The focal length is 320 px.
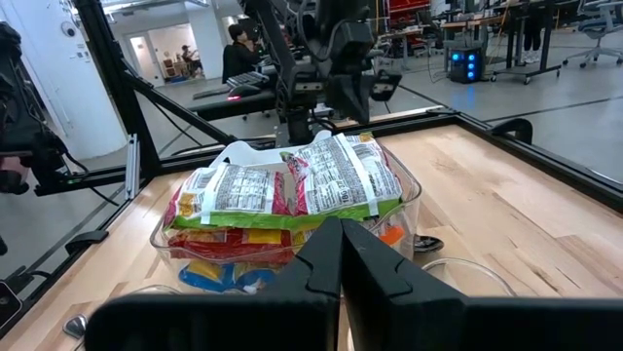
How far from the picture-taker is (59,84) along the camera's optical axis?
11.306 feet

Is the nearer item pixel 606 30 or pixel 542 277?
pixel 542 277

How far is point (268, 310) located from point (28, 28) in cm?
461.3

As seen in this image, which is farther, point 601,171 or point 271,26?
point 601,171

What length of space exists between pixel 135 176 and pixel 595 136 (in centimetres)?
334.4

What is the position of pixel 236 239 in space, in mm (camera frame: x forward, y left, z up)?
(295, 72, -58)

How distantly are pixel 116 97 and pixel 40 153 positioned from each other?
0.739ft

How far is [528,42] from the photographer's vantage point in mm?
4566

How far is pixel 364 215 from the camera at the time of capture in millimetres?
283

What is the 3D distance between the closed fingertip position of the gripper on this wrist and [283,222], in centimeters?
18.1

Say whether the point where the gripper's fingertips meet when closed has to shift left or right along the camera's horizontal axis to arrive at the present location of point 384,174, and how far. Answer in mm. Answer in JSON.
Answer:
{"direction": "right", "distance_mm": 56}

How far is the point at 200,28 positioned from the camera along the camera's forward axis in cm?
462.0

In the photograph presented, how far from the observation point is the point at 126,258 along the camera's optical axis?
45.3 centimetres

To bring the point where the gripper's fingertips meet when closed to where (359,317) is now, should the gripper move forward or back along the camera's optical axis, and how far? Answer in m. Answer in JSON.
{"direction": "back", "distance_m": 0.031}

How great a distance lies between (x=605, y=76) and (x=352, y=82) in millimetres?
5202

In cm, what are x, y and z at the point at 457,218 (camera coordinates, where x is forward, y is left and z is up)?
(41.6, -19.1, -5.4)

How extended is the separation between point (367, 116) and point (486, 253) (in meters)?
0.231

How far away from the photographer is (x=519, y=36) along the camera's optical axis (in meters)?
4.459

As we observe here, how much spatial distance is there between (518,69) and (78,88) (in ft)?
18.702

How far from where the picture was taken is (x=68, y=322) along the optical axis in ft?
1.145

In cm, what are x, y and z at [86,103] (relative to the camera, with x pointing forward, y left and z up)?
(353.8, 255.8, 83.1)

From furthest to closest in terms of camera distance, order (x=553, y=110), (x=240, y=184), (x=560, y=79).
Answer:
(x=560, y=79)
(x=553, y=110)
(x=240, y=184)

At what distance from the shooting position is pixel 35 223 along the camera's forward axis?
268.3cm

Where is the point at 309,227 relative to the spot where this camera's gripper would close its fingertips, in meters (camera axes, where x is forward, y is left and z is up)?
(0.176, 0.014, -0.027)

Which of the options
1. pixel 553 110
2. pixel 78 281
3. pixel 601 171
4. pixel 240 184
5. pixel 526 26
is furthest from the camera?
pixel 526 26

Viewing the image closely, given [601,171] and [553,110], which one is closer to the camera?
[601,171]

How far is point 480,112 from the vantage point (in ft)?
11.475
